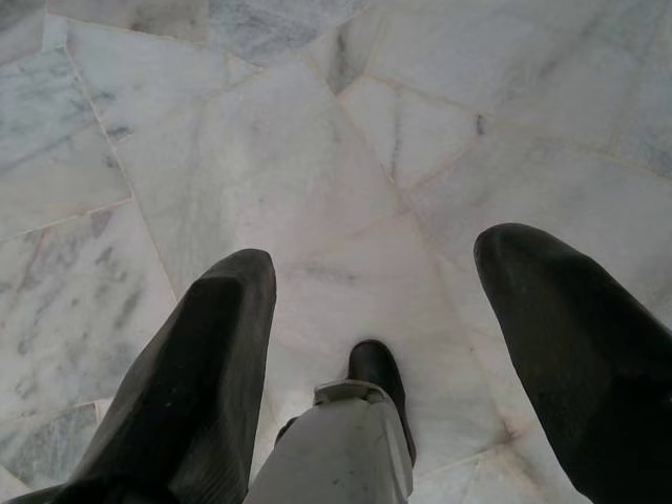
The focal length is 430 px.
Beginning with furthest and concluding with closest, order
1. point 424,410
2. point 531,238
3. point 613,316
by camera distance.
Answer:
point 424,410 > point 531,238 > point 613,316

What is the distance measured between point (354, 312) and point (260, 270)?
575 millimetres

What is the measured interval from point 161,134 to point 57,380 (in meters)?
0.449

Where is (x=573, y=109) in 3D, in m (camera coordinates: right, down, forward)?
(0.363, -0.203, 0.640)

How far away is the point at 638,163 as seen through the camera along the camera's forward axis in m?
0.624

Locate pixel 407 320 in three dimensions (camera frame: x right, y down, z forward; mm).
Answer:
(111, 113, 635)

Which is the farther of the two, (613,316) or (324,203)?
(324,203)

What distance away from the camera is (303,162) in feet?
2.249

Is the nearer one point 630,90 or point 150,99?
point 630,90

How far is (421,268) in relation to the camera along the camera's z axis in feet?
2.099

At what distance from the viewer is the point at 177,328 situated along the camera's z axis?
0.065 metres

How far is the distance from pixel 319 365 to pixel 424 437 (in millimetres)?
184

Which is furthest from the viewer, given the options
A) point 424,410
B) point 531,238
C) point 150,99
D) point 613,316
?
point 150,99

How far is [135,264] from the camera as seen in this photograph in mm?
710

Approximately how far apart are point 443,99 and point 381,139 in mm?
113

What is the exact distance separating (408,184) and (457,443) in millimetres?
387

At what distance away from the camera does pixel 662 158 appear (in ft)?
2.036

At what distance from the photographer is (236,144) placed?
27.70 inches

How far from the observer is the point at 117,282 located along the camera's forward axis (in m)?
0.712

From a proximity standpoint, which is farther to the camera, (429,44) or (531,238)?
(429,44)

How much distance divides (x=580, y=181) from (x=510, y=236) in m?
0.638

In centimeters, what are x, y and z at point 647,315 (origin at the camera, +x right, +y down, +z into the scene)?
(4.6, 1.0, 6.3)

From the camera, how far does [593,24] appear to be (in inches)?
25.54
